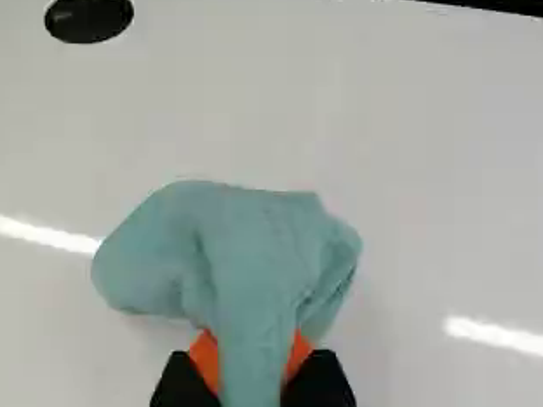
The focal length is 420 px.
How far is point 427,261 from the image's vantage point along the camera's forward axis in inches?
11.91

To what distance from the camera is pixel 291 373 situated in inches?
5.11

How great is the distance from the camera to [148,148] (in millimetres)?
351

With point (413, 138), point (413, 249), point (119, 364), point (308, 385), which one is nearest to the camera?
point (308, 385)

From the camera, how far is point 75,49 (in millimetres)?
418

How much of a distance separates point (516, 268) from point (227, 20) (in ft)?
1.152

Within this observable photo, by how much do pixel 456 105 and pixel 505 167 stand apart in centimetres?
7.4

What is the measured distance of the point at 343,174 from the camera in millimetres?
344

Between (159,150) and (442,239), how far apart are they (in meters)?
0.234

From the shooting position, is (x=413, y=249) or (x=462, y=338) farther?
(x=413, y=249)

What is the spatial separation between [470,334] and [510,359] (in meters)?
0.028

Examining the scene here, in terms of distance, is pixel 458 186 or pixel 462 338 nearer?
pixel 462 338

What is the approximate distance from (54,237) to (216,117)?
0.167 metres

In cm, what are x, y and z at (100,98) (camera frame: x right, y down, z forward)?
(-15.4, -9.2, 38.2)

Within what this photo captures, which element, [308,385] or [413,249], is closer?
[308,385]

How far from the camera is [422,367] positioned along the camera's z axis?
0.258 m

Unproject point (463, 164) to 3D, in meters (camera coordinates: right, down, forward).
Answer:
(0.156, -0.029, 0.356)

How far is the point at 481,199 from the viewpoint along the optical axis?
1.104 ft

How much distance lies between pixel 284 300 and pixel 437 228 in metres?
0.220

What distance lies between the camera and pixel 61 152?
34.5cm

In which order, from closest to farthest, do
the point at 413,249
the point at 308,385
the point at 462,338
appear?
the point at 308,385
the point at 462,338
the point at 413,249

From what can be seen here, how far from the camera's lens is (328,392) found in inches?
4.85

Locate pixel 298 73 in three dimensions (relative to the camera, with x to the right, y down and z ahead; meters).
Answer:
(0.024, -0.117, 0.409)
